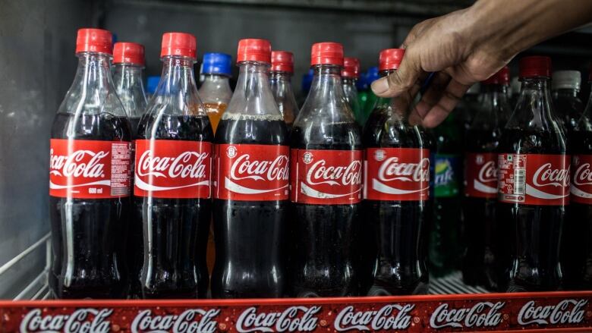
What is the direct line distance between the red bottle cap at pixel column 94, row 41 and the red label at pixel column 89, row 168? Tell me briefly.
Best guess: 10.9cm.
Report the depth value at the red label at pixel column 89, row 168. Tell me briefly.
Around 62.3cm.
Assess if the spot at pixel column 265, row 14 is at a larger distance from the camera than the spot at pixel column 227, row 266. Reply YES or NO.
YES
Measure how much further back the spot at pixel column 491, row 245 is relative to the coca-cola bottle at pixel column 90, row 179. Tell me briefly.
By about 20.5cm.
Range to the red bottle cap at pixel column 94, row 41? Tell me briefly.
It's roughly 64.3cm from the lens.
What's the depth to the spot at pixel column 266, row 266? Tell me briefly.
About 66.5cm.
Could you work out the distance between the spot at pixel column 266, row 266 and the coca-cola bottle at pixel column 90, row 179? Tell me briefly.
They're about 16.6cm apart.
